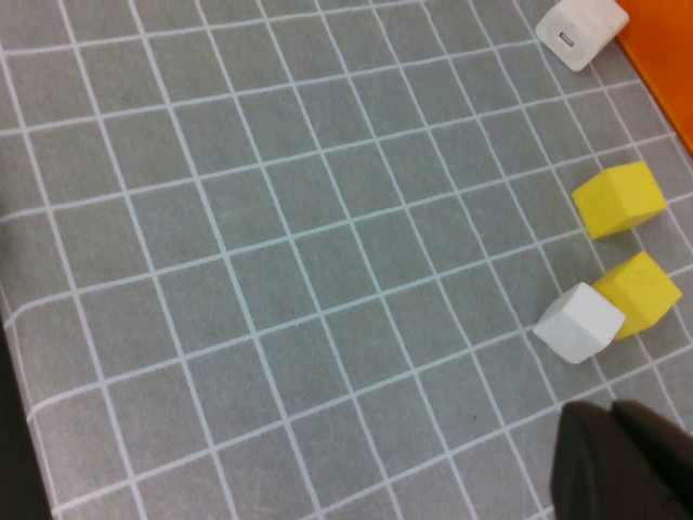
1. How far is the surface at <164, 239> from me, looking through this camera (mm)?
361 millimetres
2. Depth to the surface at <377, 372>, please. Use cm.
37.0 centimetres
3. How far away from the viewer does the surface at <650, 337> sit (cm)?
43.3 centimetres
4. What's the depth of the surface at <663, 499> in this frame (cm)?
8.5 centimetres
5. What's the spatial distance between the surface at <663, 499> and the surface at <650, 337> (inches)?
15.1 inches
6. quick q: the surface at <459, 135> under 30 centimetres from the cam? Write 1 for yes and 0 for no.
0
